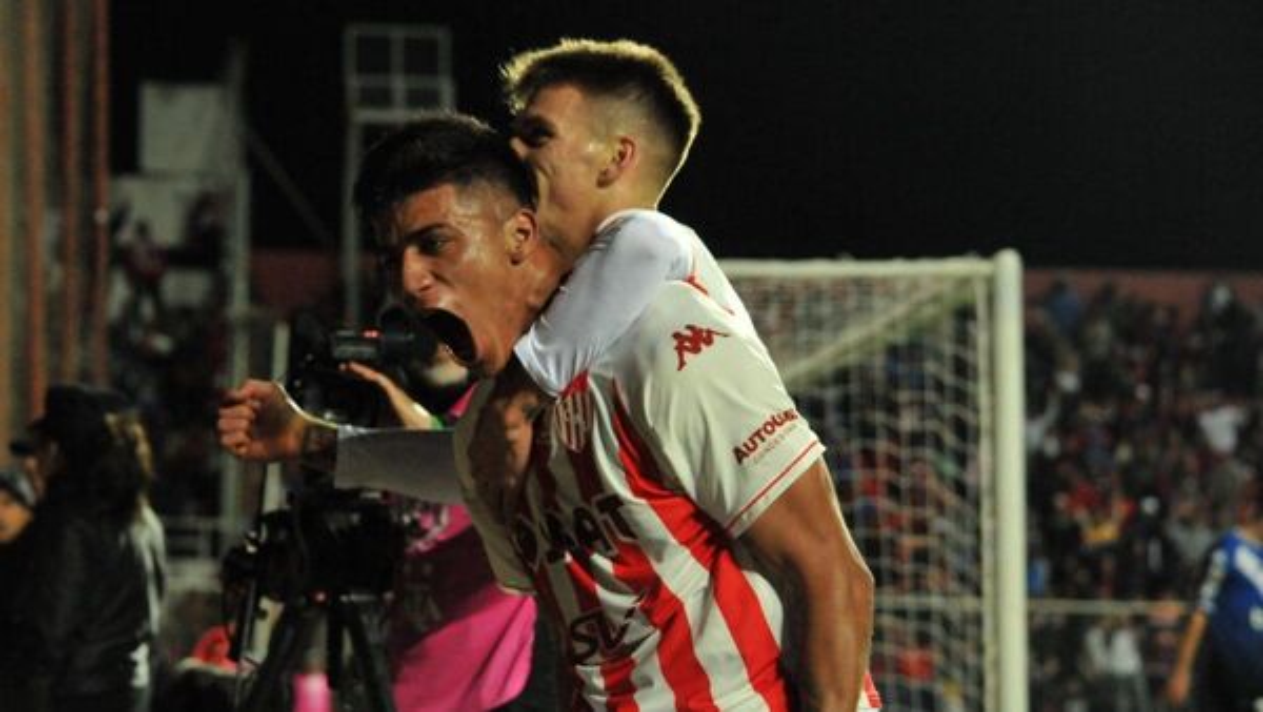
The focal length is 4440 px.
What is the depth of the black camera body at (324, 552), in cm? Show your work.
Edge pixels: (229, 551), (405, 540)
Actual size ≈ 31.7 cm
Apparent size = √((405 - 229)² + (551 - 540)²) = 176 px
Depth = focal length × actual size / apparent size = 4440 × 31.7 / 176 = 799.7 cm
